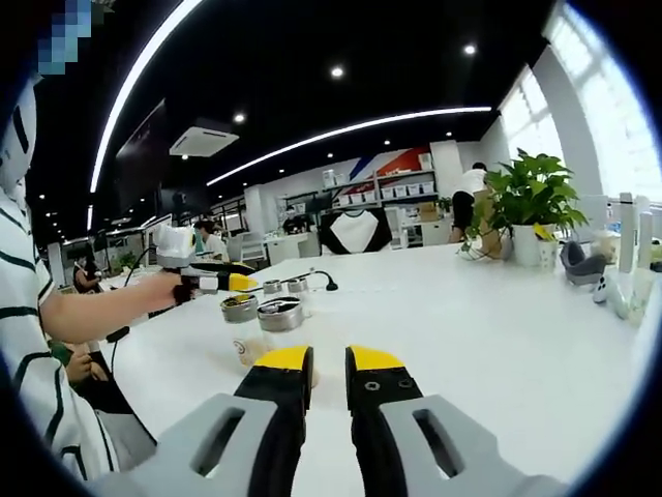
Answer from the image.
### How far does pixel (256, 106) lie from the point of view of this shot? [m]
2.64 m

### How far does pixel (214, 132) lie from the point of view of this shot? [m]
2.47 m

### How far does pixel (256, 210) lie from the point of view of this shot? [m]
5.15 m

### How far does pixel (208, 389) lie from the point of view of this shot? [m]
0.24 m

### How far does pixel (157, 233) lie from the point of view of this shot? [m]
0.27 m

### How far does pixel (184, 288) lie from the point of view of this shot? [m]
0.31 m

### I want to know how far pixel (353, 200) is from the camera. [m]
5.19 m

